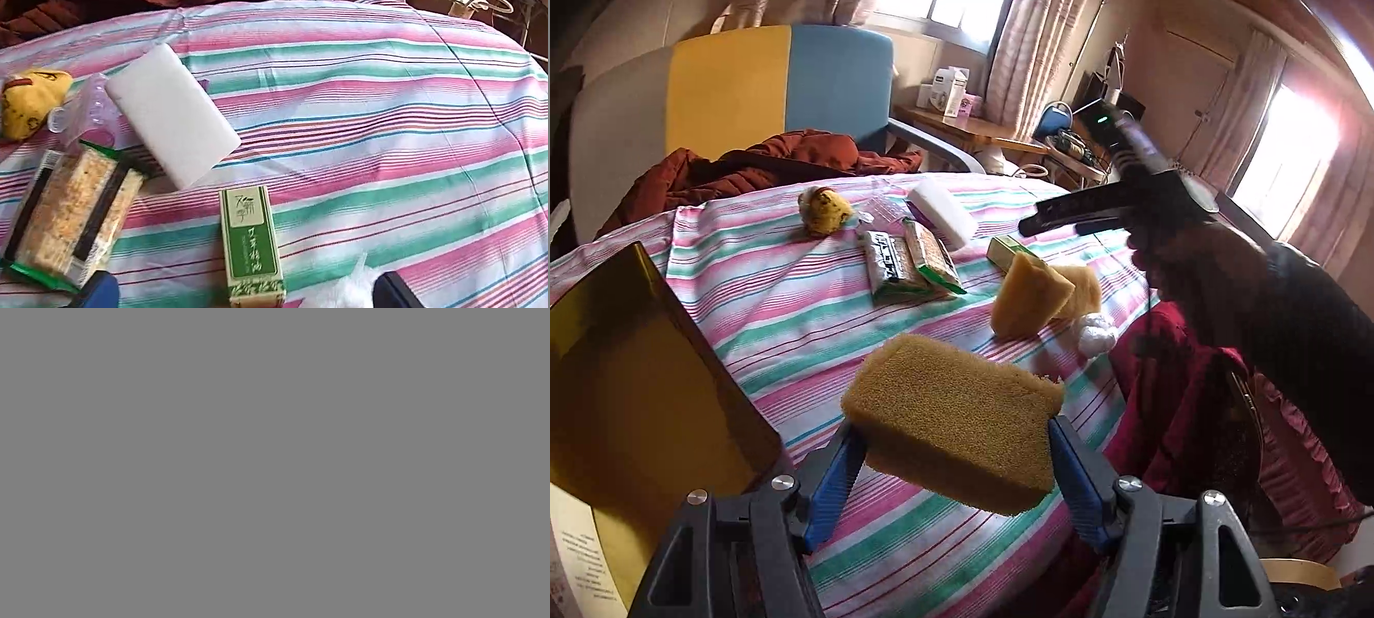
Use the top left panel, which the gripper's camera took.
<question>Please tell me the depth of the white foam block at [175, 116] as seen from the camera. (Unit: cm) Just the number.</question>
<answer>22.3</answer>
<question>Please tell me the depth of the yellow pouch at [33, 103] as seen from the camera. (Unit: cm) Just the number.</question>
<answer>23.3</answer>
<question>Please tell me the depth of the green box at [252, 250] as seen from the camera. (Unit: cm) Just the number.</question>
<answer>18.3</answer>
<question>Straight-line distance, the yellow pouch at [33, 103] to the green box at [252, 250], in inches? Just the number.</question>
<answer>8.6</answer>
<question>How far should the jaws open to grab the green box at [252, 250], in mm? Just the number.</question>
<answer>31</answer>
